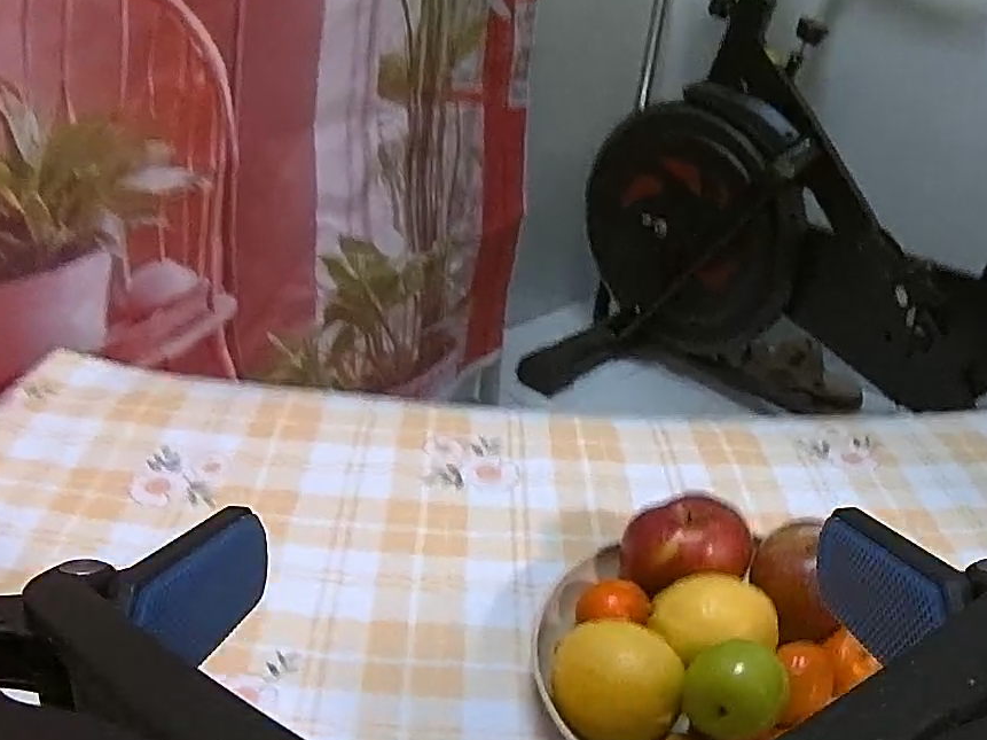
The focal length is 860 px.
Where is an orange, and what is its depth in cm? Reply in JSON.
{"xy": [610, 600], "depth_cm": 40.4}
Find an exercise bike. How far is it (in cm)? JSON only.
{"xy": [705, 238], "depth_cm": 151.4}
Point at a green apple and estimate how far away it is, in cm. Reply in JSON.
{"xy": [737, 683], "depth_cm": 32.2}
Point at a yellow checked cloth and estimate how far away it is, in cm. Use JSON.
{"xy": [425, 532], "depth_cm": 49.3}
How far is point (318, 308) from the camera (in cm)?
93.9
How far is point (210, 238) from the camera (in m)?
0.776
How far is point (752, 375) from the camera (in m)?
1.624
